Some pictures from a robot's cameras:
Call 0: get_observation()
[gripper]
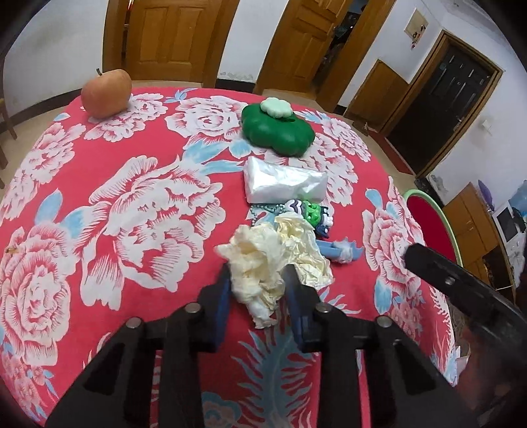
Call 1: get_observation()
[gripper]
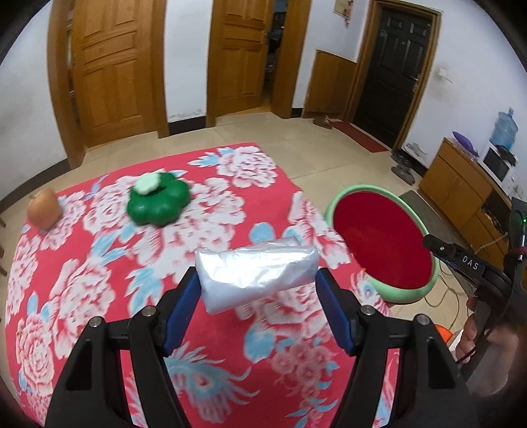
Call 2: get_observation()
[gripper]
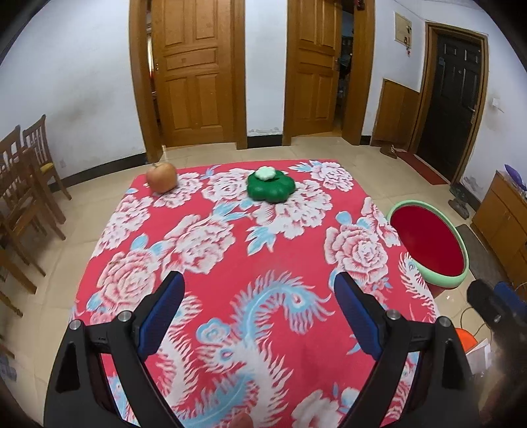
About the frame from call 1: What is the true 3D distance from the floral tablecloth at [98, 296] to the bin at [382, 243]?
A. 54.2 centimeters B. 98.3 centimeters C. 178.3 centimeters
A

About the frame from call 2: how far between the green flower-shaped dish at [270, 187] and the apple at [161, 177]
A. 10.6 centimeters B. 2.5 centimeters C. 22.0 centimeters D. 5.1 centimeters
C

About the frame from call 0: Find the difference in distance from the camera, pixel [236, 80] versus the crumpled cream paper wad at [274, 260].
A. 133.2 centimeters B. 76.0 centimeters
A

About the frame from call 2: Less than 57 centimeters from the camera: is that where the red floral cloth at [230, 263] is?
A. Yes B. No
A

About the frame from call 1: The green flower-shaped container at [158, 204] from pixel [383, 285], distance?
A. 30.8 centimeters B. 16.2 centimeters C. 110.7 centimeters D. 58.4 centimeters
A

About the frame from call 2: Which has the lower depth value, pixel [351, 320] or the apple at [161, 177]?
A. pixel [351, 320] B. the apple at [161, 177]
A

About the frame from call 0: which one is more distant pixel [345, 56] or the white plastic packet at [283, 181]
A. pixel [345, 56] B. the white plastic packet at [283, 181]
A

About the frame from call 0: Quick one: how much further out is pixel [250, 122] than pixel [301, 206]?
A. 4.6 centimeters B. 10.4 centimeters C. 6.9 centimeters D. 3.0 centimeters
A

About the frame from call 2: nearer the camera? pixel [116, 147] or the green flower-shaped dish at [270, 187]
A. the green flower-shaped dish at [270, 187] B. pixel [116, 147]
A

